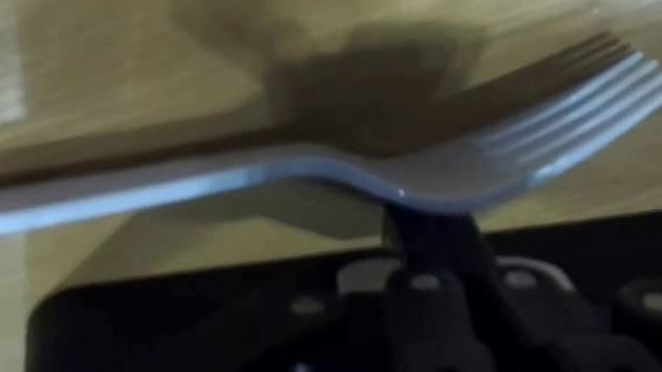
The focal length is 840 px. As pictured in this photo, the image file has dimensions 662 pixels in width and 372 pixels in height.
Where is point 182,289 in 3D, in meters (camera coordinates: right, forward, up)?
(-0.030, 0.171, -0.021)

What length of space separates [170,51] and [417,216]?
0.054 metres

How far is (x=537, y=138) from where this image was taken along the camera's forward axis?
161 millimetres

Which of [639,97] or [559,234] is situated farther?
[559,234]

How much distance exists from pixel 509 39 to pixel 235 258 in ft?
0.231

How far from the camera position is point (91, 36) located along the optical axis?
13.1 cm

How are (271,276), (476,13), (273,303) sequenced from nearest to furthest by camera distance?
(273,303)
(476,13)
(271,276)

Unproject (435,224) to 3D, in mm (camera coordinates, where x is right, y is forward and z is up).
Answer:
(18, 152, -7)

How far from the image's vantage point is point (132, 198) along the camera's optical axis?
14.8cm

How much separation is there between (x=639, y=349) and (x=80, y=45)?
0.092 m

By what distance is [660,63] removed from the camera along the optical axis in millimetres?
162

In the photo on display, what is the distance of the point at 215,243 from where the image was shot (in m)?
0.171

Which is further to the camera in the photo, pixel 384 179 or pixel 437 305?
pixel 384 179

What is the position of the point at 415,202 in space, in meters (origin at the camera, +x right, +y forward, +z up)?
(0.015, 0.155, -0.003)

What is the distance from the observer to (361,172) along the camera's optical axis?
15.5 centimetres

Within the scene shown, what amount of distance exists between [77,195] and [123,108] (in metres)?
0.018

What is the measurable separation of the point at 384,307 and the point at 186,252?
6.0cm

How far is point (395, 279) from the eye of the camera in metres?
0.130

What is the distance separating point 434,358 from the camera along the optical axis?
102 mm

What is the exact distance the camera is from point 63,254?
0.537 feet

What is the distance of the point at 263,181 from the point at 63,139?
3.9cm

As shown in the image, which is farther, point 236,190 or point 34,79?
point 236,190

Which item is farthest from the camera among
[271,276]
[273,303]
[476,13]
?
[271,276]
